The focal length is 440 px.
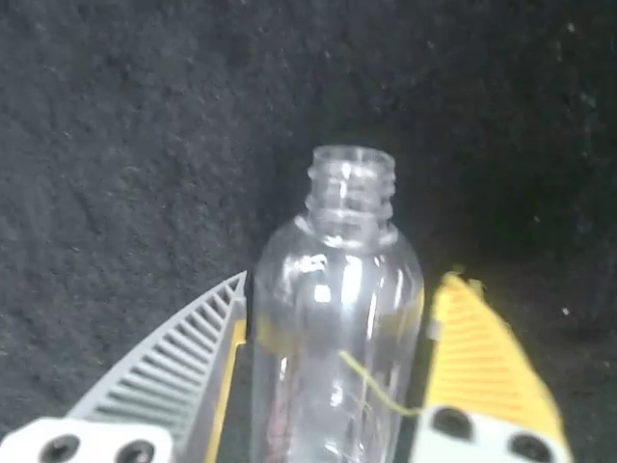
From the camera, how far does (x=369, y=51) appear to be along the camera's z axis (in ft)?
0.358

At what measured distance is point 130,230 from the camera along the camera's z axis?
5.19 inches

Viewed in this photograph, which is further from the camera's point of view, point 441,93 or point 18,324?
point 18,324

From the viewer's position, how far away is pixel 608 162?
0.113 metres

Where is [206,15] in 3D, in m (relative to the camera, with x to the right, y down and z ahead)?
(-0.023, -0.052, 0.109)

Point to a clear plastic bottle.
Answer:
(347, 222)

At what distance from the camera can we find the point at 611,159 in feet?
0.370

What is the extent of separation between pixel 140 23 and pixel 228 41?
0.023 m

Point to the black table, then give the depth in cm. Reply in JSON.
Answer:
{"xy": [117, 145], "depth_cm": 12.3}

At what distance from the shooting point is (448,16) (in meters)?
0.105

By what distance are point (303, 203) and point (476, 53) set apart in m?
0.057

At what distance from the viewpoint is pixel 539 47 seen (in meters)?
0.105

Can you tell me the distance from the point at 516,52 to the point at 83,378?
16.6cm

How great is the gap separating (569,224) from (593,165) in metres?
0.017

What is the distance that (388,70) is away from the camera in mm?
110

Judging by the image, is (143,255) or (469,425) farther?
(143,255)

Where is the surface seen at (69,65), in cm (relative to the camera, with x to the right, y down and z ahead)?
(-6.0, -4.3, 11.7)

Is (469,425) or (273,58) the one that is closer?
(469,425)

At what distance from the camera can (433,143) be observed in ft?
0.378
